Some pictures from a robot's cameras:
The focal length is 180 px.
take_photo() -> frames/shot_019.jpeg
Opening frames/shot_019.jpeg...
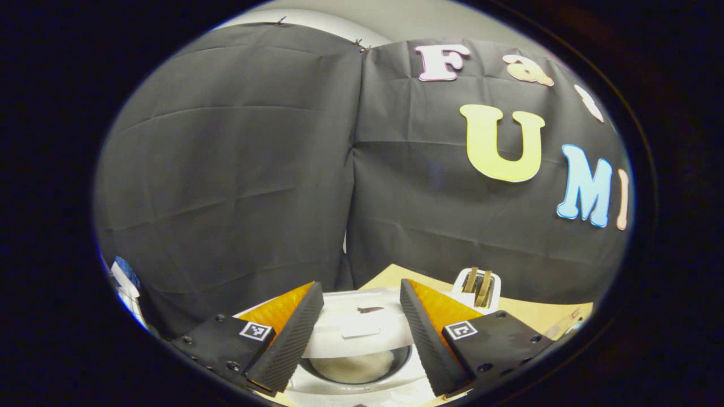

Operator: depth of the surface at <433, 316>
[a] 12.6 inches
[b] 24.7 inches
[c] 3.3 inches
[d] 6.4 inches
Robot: [c] 3.3 inches
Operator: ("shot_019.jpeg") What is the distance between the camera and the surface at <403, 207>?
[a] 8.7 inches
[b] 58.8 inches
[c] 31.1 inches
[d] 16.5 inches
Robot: [c] 31.1 inches
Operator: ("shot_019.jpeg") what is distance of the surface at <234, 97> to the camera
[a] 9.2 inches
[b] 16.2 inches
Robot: [b] 16.2 inches
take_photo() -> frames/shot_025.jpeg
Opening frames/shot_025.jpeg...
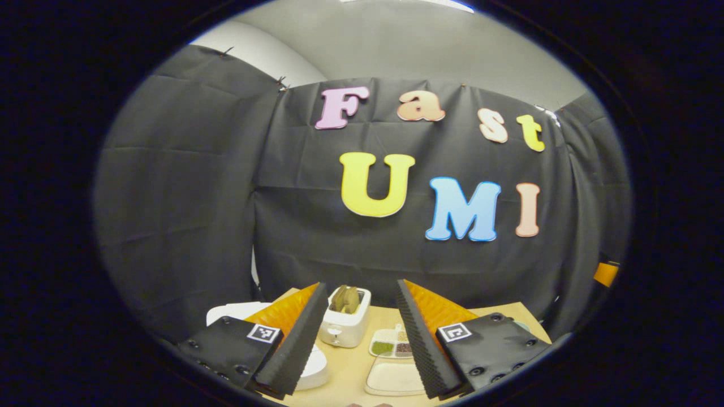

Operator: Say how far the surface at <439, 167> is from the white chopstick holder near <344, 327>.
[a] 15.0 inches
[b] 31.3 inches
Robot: [b] 31.3 inches
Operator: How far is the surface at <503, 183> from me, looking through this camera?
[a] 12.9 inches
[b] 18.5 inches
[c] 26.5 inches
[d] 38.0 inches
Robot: [c] 26.5 inches
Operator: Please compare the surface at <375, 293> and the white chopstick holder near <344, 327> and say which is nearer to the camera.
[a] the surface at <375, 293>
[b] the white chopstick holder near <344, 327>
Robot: [b] the white chopstick holder near <344, 327>
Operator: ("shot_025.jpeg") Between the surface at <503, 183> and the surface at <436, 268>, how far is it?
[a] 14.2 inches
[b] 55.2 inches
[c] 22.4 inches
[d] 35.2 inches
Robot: [c] 22.4 inches
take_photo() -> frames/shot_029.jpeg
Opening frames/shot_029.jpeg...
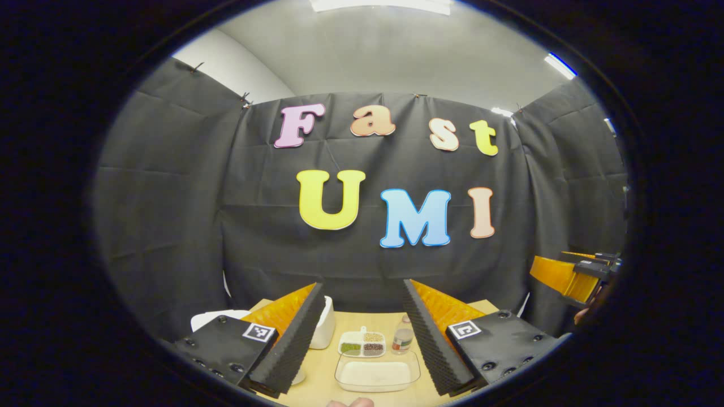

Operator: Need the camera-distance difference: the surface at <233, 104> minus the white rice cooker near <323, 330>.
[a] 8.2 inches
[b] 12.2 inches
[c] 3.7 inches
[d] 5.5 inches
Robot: [b] 12.2 inches
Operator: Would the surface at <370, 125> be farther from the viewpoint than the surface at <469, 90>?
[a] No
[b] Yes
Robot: [a] No
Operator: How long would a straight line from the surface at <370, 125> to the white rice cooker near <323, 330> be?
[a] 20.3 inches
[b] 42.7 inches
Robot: [b] 42.7 inches
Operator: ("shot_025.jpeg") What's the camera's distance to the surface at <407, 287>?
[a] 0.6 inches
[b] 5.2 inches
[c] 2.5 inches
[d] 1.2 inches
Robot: [b] 5.2 inches
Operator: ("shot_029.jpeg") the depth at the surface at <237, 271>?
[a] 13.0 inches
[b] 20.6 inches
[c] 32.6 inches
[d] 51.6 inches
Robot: [c] 32.6 inches
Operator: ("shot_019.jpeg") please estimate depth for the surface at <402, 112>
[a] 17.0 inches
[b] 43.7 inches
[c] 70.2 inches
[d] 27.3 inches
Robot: [d] 27.3 inches
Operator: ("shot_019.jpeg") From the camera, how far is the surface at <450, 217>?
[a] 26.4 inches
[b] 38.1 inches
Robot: [a] 26.4 inches
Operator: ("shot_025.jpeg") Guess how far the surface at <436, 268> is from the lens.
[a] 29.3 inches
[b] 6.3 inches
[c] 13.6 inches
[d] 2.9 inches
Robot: [a] 29.3 inches
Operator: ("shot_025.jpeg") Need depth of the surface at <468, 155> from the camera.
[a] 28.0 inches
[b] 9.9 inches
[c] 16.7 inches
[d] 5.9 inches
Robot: [a] 28.0 inches
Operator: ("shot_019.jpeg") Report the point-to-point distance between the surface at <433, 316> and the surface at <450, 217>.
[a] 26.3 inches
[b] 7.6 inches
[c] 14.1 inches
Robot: [a] 26.3 inches
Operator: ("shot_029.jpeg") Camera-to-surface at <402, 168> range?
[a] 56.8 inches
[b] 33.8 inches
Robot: [b] 33.8 inches
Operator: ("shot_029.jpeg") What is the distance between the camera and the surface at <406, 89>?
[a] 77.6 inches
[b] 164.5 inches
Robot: [a] 77.6 inches
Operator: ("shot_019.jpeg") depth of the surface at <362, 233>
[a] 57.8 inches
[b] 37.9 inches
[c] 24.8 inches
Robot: [b] 37.9 inches
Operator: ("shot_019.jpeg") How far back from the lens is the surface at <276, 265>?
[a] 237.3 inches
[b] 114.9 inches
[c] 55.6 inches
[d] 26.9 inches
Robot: [d] 26.9 inches
